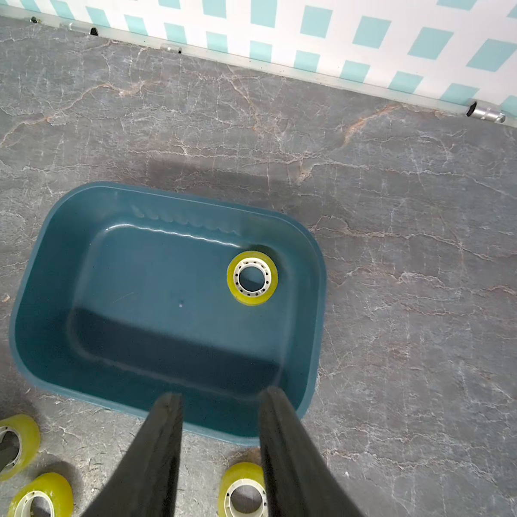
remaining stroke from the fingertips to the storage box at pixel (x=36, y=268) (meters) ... 0.158
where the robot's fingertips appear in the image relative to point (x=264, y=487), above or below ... above
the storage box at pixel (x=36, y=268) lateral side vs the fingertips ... left
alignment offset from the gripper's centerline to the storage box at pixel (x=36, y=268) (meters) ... 0.164 to the left; 0.038 down
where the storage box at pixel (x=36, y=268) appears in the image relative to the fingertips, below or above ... above
